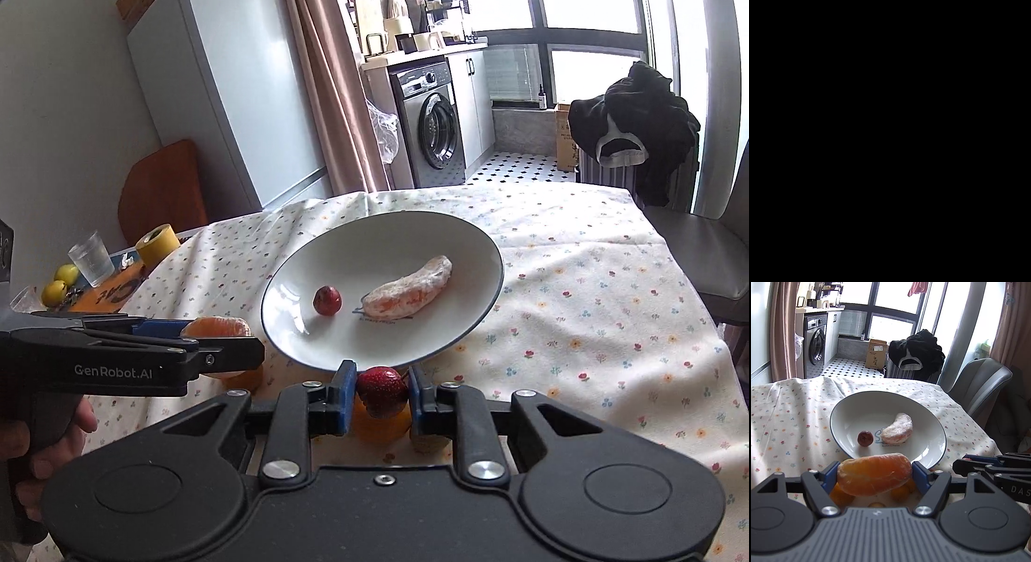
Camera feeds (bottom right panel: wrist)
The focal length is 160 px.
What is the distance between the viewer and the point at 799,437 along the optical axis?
0.796 ft

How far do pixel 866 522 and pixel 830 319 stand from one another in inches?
91.22

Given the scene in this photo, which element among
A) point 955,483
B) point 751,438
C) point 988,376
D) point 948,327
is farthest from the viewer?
point 948,327

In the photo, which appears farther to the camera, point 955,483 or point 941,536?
point 955,483

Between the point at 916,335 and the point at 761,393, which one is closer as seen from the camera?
the point at 761,393

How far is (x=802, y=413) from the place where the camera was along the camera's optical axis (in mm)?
282

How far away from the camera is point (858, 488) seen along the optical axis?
0.114 meters

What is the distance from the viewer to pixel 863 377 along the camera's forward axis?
7.091ft

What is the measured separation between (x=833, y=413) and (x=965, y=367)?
121.8 centimetres

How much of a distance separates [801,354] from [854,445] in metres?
1.481

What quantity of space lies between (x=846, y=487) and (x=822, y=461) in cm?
13.0

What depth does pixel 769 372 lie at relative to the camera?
0.825m

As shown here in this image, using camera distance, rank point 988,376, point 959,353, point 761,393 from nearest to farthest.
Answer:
point 761,393 → point 988,376 → point 959,353

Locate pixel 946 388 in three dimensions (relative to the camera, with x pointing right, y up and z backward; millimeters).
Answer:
(500, 295, -1343)

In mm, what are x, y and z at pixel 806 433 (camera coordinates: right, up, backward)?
(-146, -20, -250)

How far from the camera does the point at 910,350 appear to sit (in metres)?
1.131

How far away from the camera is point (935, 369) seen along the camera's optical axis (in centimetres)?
117.0

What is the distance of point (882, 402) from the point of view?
0.343 m

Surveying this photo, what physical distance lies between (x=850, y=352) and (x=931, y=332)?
1454 mm

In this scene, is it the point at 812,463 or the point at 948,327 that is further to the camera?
the point at 948,327

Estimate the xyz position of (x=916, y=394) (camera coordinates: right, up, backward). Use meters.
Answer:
(0.075, 0.082, -0.471)

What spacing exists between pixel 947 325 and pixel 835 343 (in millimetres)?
1786

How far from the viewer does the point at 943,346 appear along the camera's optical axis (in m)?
1.525
